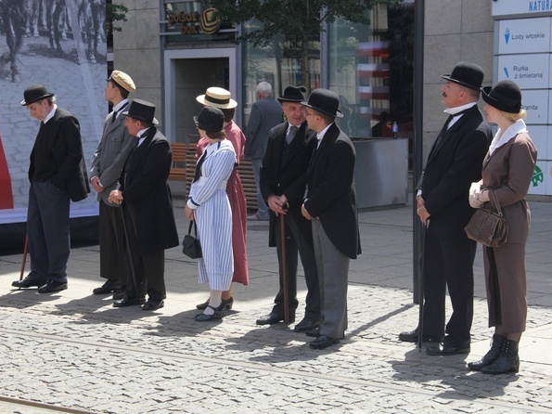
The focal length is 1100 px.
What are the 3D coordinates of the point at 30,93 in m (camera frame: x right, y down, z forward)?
(-2.24, -1.04, 10.00)

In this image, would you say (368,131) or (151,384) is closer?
(151,384)

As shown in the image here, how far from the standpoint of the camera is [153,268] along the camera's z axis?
9.15m

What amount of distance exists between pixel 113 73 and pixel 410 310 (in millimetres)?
3399

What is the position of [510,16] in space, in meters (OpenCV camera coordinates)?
(3.82, -3.10, 17.87)

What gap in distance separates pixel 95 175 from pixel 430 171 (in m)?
3.64

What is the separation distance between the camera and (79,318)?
8.76 meters

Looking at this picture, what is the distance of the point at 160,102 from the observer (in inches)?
917

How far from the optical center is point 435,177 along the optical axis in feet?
23.8

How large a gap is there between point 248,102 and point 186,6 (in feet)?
8.14

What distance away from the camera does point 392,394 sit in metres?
6.24

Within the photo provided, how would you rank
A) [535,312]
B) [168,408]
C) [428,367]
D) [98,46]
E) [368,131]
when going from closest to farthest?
[168,408] < [428,367] < [535,312] < [98,46] < [368,131]

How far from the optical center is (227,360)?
7.21 metres

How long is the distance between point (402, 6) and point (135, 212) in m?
11.4

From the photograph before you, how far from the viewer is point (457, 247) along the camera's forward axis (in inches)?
284

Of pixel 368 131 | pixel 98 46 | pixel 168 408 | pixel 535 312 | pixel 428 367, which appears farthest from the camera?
pixel 368 131

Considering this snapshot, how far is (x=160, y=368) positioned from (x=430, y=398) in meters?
1.78

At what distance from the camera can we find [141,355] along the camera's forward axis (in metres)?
7.37

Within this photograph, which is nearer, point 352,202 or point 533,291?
point 352,202

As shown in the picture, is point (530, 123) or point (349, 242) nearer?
point (349, 242)

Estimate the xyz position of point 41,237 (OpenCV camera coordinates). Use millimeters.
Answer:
(-2205, 283, 10300)

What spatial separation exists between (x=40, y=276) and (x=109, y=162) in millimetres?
1346

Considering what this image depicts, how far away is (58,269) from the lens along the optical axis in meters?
10.1
